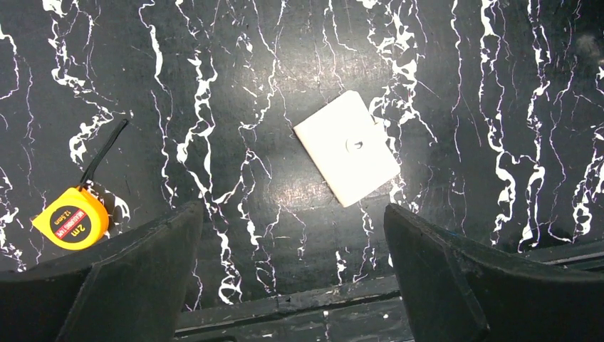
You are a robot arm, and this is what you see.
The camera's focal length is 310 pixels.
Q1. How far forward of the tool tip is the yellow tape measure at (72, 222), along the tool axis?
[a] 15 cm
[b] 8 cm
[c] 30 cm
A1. b

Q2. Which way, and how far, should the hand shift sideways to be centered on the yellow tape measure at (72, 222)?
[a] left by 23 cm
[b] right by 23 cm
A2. a

